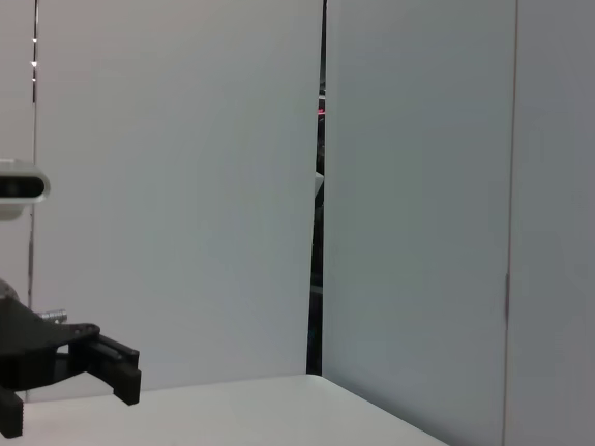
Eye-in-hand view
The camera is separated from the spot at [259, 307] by 968 mm.
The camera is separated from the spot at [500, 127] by 667 mm.
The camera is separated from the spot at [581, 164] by 580 mm.
